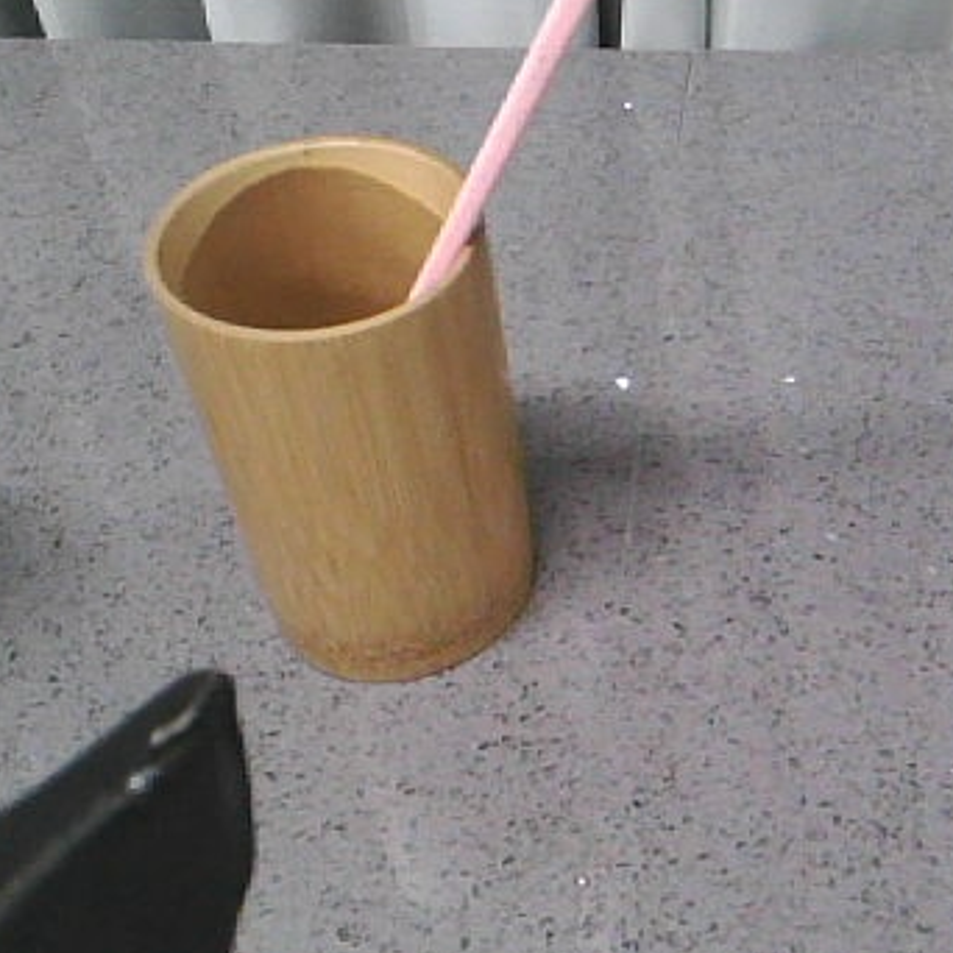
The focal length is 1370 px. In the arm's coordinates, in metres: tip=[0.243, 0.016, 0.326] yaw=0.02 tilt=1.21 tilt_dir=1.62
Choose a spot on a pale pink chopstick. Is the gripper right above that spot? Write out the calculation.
Pale pink chopstick: at (530, 93)
Spot straight below the gripper: below the image
Offset right in the image: about -0.037 m
Offset up in the image: about 0.195 m
Image right, in the arm's axes = (cos(yaw), sin(yaw)) = (cos(0.02), sin(0.02)) = (1.000, 0.020)
Image up, in the arm's axes = (-sin(yaw), cos(yaw)) = (-0.020, 1.000)
Move = offset right * image right + offset up * image up = -0.037 * (1.000, 0.020) + 0.195 * (-0.020, 1.000) = (-0.041, 0.194) m
Goal = tip + move = (0.243, 0.016) + (-0.041, 0.194) = (0.202, 0.210) m
Length of the move = sqrt((-0.041)^2 + 0.194^2) = 0.198 m
Lined up (within 0.02 m)? 0.198 >= 0.02, so no
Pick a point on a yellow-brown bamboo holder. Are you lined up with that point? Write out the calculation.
Yellow-brown bamboo holder: at (352, 419)
Spot straight below the gripper: below the image
Offset right in the image: about -0.086 m
Offset up in the image: about 0.163 m
Image right, in the arm's axes = (cos(yaw), sin(yaw)) = (cos(0.02), sin(0.02)) = (1.000, 0.020)
Image up, in the arm's axes = (-sin(yaw), cos(yaw)) = (-0.020, 1.000)
Move = offset right * image right + offset up * image up = -0.086 * (1.000, 0.020) + 0.163 * (-0.020, 1.000) = (-0.089, 0.161) m
Goal = tip + move = (0.243, 0.016) + (-0.089, 0.161) = (0.154, 0.177) m
Length of the move = sqrt((-0.089)^2 + 0.161^2) = 0.184 m
Lined up (within 0.02 m)? 0.184 >= 0.02, so no
